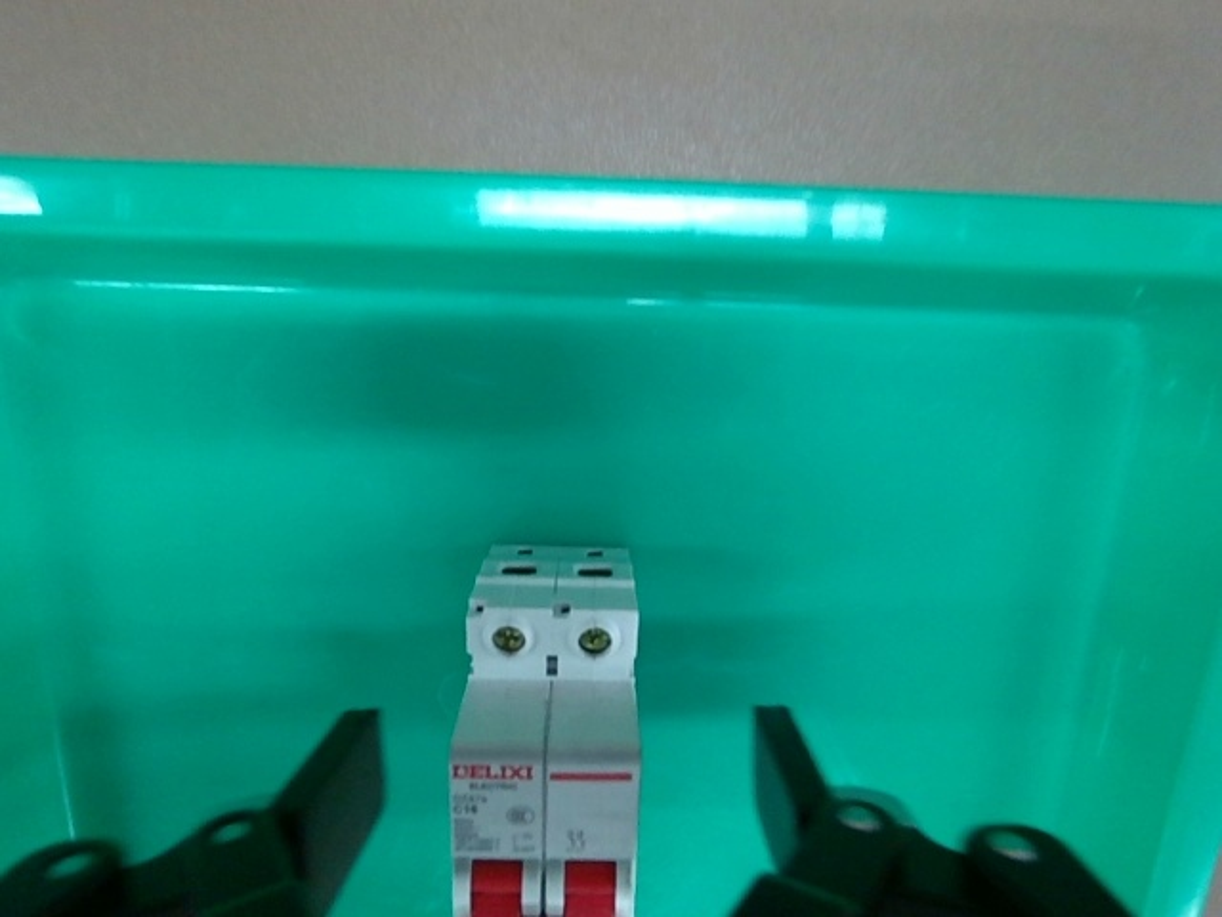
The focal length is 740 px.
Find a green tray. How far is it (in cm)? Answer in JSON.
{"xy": [892, 438], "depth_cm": 18.8}
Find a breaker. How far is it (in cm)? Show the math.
Pixel: (545, 749)
Opposite edges: (455, 731), (638, 731)
Size in pixels = 638 - 455 = 183 px
Physical size ≈ 3.5 cm
Distance from the camera = focal length * physical size / size in pixels = 740 * 3.5 / 183 = 14.2 cm
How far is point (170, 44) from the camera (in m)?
0.161
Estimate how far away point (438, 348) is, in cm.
17.9
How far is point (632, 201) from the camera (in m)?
0.148
